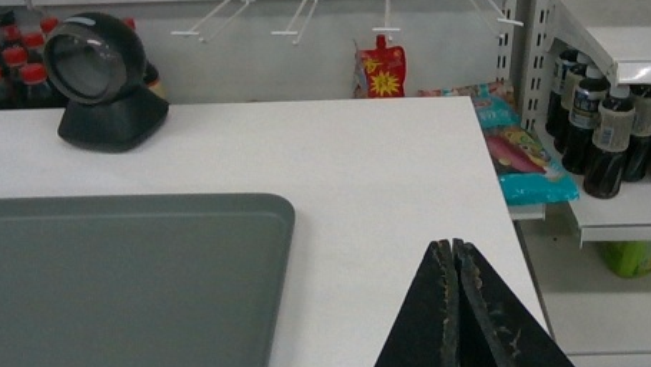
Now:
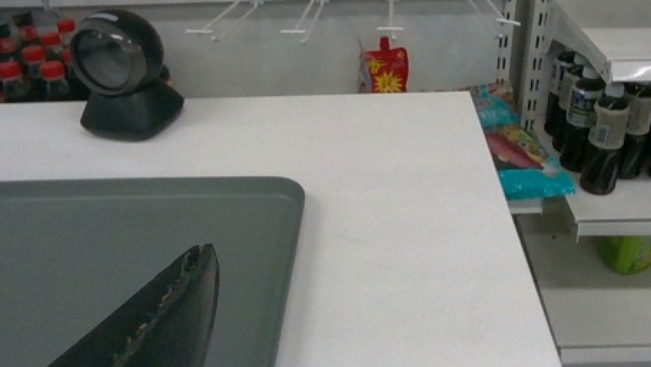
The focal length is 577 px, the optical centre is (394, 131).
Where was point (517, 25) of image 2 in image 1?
[518, 24]
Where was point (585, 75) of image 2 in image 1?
[589, 74]
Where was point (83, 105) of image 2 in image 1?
[61, 113]
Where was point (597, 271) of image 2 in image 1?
[600, 274]
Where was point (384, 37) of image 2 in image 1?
[380, 36]
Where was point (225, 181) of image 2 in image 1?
[210, 198]
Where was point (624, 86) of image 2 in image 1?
[630, 88]
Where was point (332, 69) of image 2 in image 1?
[327, 68]
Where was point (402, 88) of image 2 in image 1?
[400, 88]
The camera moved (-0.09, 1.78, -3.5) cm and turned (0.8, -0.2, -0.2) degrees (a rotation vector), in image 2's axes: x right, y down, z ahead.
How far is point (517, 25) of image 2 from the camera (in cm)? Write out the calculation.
Match in image 1: (518, 24)
Lens distortion: small
Without the rotation = (518, 24) rotated by (-0.8, 0.2, 0.2) degrees = (520, 33)
Disparity in y = 33 - 25 = 8 px, too small to triangulate
Depth by eye: about 115.2 cm
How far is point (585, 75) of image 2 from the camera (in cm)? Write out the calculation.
Match in image 1: (589, 74)
Lens distortion: small
Without the rotation = (589, 74) rotated by (-0.8, 0.2, 0.2) degrees = (591, 83)
Disparity in y = 83 - 75 = 8 px, too small to triangulate
Depth by eye: about 102.8 cm
